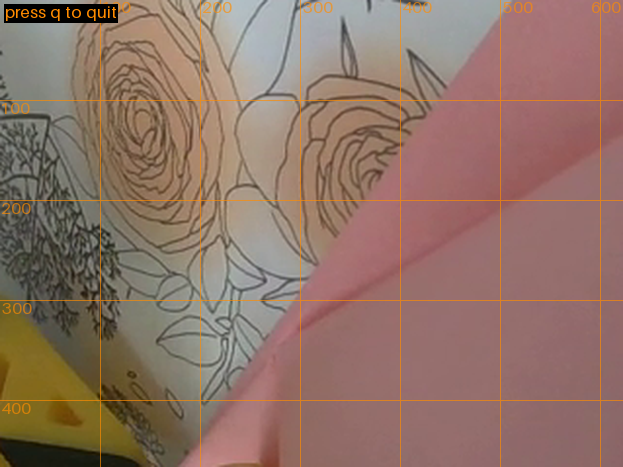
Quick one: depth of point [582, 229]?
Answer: 62 mm
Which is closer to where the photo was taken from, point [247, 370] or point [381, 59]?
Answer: point [381, 59]
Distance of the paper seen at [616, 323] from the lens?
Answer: 59 mm
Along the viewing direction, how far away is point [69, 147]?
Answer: 127 mm
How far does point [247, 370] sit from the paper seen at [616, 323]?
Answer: 51 mm
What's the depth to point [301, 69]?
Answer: 84 mm
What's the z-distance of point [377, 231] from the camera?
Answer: 79 mm
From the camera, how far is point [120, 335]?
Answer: 132 mm
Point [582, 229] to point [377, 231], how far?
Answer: 23 mm
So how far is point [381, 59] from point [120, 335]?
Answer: 77 mm
